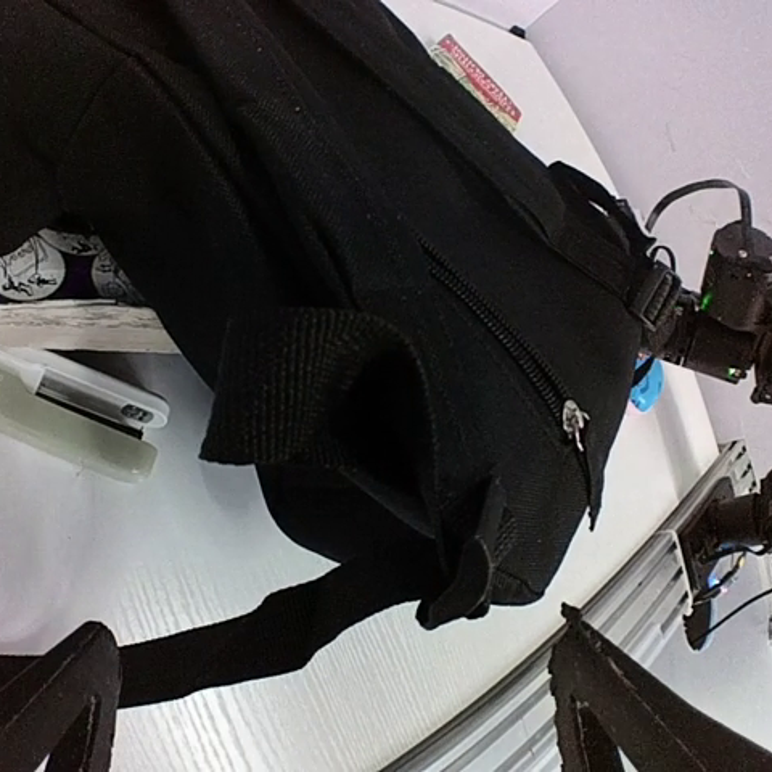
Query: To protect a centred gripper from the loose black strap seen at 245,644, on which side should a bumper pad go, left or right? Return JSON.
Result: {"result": "left"}
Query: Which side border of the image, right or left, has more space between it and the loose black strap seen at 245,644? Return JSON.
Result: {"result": "right"}
